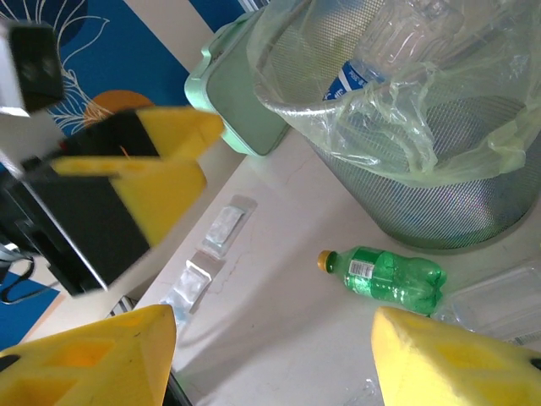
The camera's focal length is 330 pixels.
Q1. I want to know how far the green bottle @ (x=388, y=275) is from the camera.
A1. 38.5 centimeters.

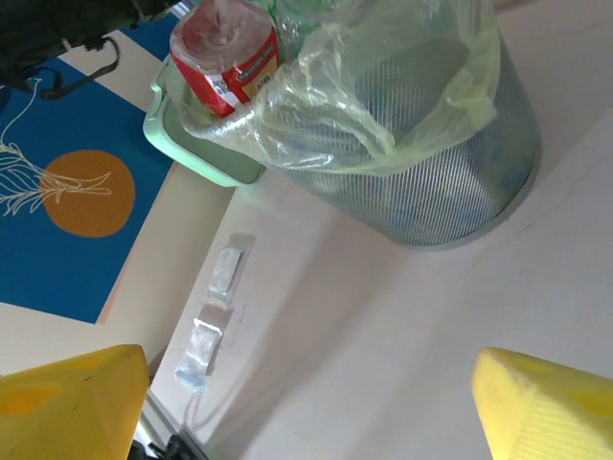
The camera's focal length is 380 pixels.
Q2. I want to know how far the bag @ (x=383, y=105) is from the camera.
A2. 24.8 centimeters.

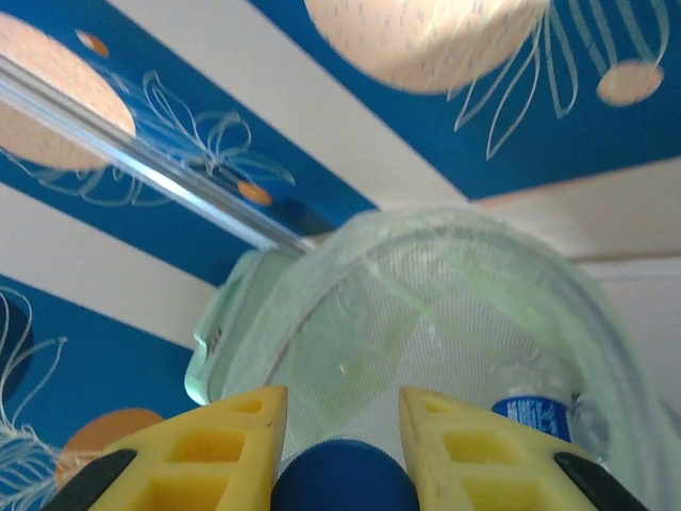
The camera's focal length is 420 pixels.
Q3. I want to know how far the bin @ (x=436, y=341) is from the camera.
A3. 34.5 centimeters.

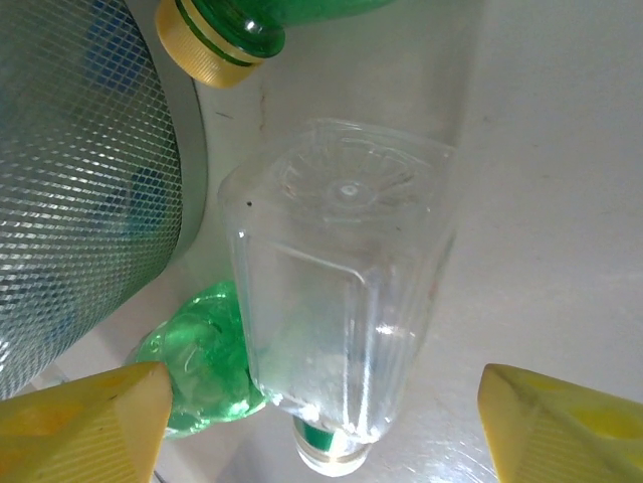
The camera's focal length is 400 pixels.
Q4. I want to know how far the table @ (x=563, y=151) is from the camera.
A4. 11.1 centimeters.

